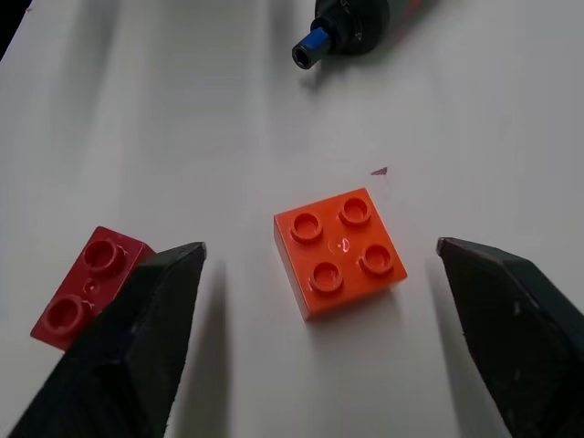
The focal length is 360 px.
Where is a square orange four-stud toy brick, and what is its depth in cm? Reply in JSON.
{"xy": [340, 251], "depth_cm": 10.6}
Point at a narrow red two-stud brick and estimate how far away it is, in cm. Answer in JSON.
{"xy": [85, 282], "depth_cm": 9.6}
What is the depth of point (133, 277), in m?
0.074
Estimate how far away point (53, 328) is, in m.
0.089
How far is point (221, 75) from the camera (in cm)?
15.8
